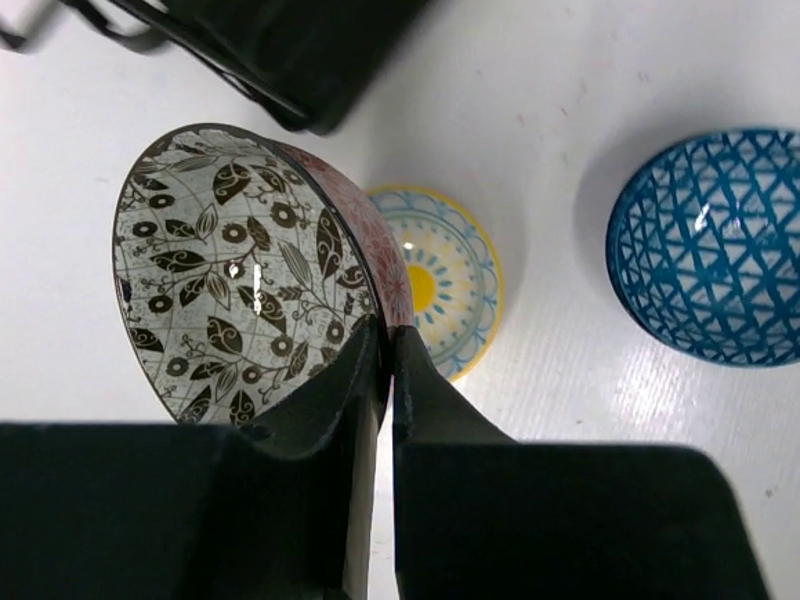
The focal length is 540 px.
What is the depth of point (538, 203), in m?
0.350
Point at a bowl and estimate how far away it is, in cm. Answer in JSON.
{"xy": [732, 255], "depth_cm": 30.4}
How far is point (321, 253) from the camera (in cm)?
19.0
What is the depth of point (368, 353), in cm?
11.8
